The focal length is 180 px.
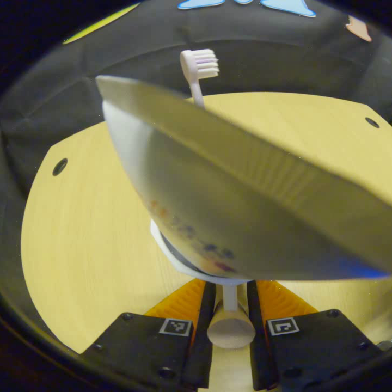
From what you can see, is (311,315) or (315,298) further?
(315,298)

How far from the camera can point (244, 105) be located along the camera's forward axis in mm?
333

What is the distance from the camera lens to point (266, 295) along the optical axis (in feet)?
0.30

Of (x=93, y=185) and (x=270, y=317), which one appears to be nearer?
(x=270, y=317)

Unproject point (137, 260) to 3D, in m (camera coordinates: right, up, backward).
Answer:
(-0.080, -0.094, -0.205)

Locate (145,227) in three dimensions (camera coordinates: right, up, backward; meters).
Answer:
(-0.069, -0.048, -0.227)

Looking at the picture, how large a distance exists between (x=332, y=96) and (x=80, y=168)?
2.652ft

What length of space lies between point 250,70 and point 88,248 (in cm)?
60.1

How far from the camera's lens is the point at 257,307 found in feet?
0.26

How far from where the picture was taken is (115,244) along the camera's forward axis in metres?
0.22

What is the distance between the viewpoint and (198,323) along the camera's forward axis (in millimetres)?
72

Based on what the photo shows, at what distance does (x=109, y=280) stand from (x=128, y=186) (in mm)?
165

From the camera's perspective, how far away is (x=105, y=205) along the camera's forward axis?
10.18 inches

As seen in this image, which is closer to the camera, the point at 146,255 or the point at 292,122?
the point at 146,255

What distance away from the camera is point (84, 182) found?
29.7 centimetres

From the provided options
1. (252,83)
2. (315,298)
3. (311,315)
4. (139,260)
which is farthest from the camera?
(252,83)

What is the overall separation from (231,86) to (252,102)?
0.473ft

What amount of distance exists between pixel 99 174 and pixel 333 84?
2.480ft

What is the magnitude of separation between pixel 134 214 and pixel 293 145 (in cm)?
28.4

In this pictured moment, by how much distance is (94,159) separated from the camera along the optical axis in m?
0.33

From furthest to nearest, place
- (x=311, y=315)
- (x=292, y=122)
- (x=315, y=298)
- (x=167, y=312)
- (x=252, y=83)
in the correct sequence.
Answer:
(x=252, y=83)
(x=292, y=122)
(x=315, y=298)
(x=167, y=312)
(x=311, y=315)

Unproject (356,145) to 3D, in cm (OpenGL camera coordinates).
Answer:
(32.6, 12.8, -23.3)

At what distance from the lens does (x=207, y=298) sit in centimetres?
10.0
